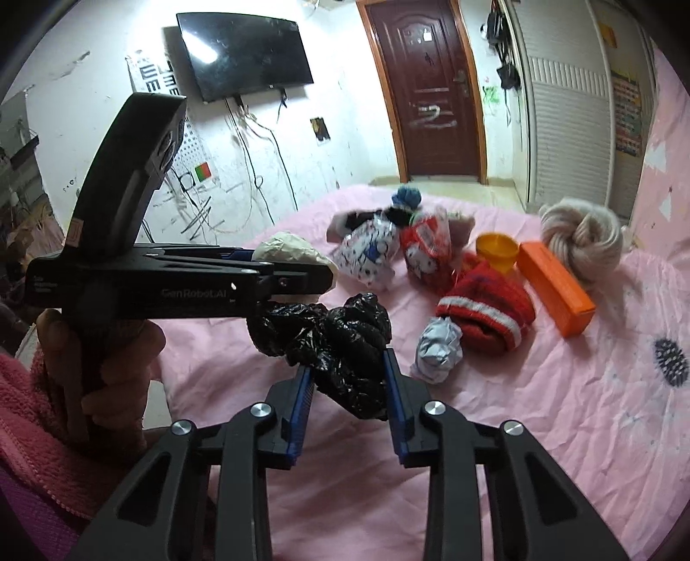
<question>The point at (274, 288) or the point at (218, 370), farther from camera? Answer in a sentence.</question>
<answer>The point at (218, 370) lies farther out.</answer>
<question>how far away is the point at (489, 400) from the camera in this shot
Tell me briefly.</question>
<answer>12.8 centimetres.</answer>
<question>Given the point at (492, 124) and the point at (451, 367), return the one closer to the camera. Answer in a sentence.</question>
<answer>The point at (451, 367) is closest.</answer>
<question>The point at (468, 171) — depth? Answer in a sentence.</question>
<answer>It's roughly 218.3 centimetres from the lens.</answer>
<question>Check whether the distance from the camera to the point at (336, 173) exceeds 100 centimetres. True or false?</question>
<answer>true</answer>
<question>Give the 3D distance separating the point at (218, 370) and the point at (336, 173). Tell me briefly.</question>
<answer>Roughly 201.3 centimetres.</answer>
